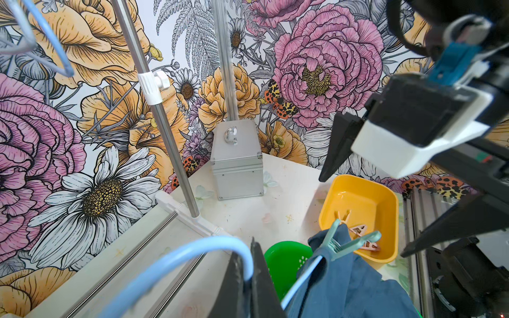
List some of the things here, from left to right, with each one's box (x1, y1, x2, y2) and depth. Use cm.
- metal pole: [61, 212, 178, 318]; 47.2 cm
- metal pole: [111, 0, 199, 218]; 26.0 cm
- silver metal box: [211, 120, 264, 200]; 54.0 cm
- metal pole: [211, 0, 239, 121]; 65.2 cm
- green plastic basket: [264, 241, 313, 300]; 38.3 cm
- yellow plastic bin: [319, 175, 399, 269]; 55.3 cm
- green clothespin: [320, 219, 381, 261]; 20.4 cm
- brown clothespin: [349, 224, 367, 237]; 48.6 cm
- brown clothespin: [360, 241, 380, 251]; 44.6 cm

